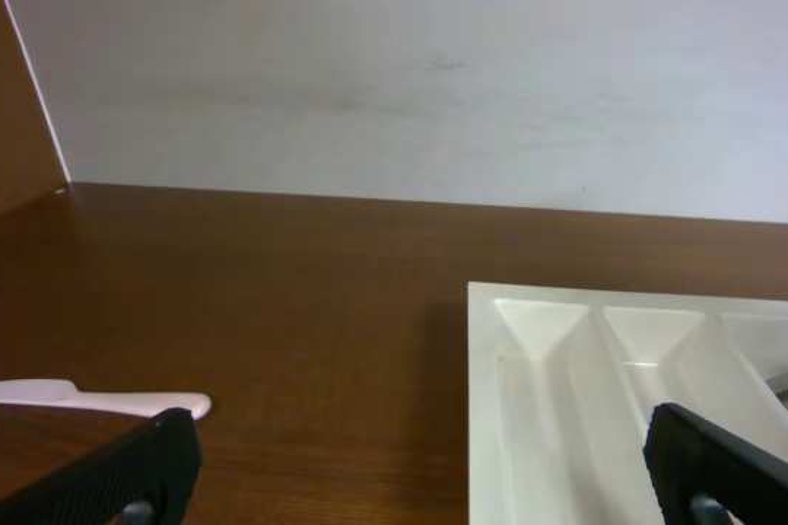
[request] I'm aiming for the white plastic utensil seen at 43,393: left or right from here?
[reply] left
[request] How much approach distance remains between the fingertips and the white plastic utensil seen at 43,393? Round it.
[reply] ~7in
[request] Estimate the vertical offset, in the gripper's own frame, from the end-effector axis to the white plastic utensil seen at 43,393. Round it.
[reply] down 6in
